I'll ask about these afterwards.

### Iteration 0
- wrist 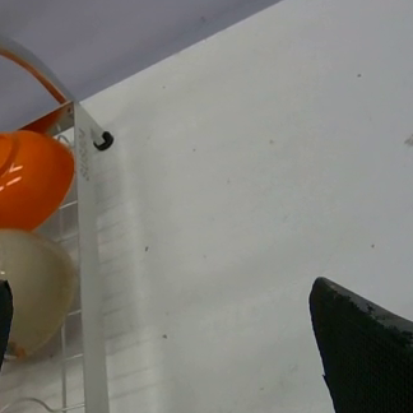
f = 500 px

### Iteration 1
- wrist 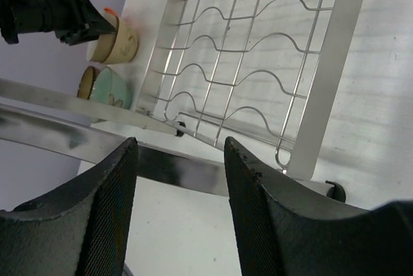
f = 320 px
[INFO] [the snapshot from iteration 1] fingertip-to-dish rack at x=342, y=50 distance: 6.2 inches
